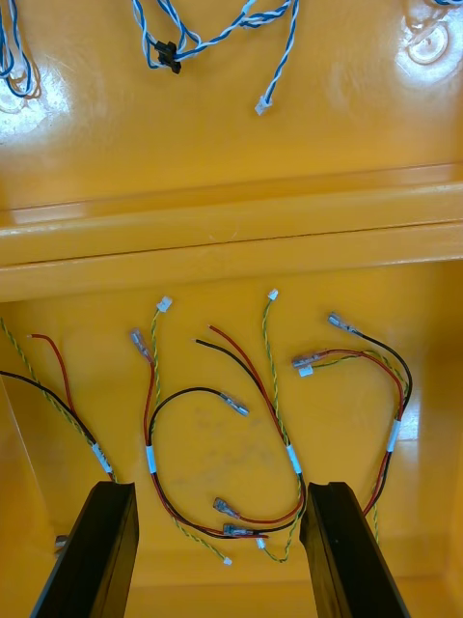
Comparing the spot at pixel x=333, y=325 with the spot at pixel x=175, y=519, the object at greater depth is the spot at pixel x=175, y=519.
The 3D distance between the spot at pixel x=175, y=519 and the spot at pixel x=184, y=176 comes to 9.4 inches.
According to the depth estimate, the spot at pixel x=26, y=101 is 7.5 inches from the camera.
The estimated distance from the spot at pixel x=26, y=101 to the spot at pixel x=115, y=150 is 1.9 inches.
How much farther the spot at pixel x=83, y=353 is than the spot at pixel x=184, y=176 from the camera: 1.4 inches.
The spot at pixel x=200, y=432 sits 10.0 inches from the camera.
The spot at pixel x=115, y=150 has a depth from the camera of 7.7 inches.
